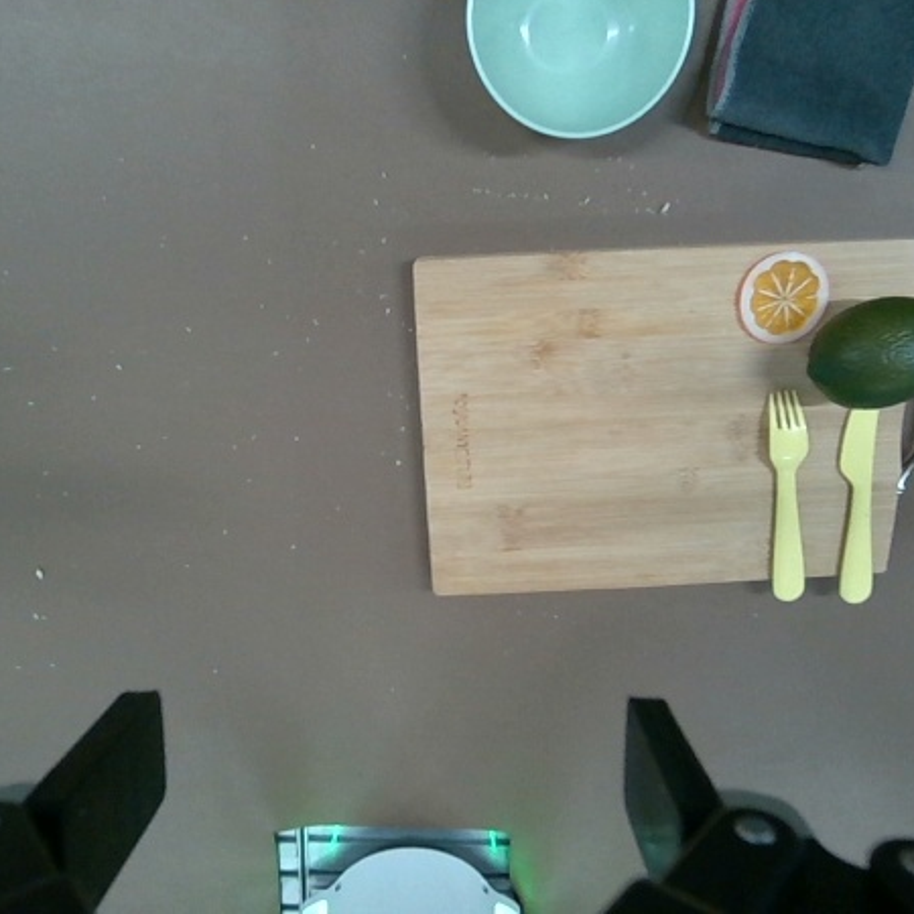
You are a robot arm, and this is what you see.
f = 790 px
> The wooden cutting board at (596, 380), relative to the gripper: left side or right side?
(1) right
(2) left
(1)
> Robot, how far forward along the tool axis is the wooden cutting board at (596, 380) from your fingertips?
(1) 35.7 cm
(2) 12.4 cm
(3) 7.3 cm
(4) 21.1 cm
(1)
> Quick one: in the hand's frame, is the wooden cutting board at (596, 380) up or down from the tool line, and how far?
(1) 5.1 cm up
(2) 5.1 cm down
(1)
